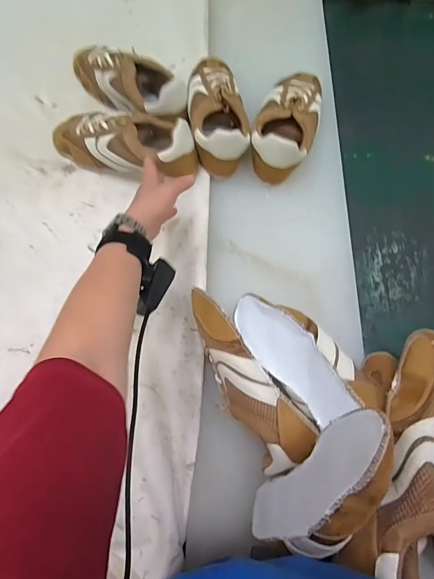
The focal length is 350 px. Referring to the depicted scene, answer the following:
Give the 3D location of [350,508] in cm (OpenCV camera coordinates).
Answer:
(10.3, 16.9, 27.2)

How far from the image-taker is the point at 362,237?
1.996 ft

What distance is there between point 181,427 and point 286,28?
77.5 centimetres

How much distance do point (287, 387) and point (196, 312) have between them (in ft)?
0.477

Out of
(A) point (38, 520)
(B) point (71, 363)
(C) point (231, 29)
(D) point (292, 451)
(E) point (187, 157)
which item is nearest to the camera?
(A) point (38, 520)

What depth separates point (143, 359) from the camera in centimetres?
48.1

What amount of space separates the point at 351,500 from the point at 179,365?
0.894 ft

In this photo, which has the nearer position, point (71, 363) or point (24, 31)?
point (71, 363)

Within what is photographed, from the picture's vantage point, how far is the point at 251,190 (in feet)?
1.879

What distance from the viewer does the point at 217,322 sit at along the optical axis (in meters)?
0.422

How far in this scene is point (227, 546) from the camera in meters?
0.450

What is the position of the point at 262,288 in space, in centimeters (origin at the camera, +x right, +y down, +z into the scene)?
(7.0, -0.2, 54.0)

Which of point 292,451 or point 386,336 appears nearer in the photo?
point 292,451

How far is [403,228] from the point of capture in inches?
24.90

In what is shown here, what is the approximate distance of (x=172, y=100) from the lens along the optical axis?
0.570 metres

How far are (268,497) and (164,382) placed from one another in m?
0.188

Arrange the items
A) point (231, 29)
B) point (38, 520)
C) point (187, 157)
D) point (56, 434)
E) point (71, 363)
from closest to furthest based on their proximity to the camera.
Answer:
point (38, 520) < point (56, 434) < point (71, 363) < point (187, 157) < point (231, 29)

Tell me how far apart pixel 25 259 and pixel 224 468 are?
16.69 inches

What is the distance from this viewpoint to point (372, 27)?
817mm

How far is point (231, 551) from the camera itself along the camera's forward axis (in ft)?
1.468

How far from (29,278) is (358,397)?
475 millimetres

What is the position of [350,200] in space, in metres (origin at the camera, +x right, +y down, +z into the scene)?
(0.242, -0.161, 0.638)

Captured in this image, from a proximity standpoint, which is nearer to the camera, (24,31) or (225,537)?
(225,537)
